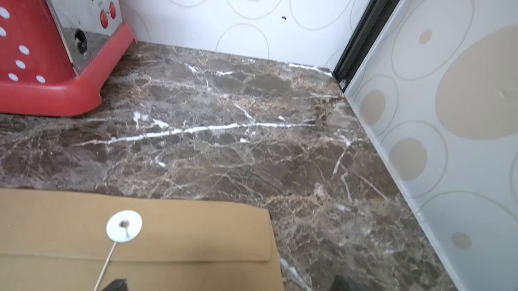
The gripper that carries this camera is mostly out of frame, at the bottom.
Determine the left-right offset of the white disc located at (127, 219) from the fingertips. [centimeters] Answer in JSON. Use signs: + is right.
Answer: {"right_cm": -8.4}
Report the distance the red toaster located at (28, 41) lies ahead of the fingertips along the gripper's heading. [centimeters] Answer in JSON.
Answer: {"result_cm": 12.5}
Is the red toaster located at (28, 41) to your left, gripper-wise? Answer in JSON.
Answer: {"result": true}
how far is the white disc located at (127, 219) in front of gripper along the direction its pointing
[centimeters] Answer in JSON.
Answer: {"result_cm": 7.1}
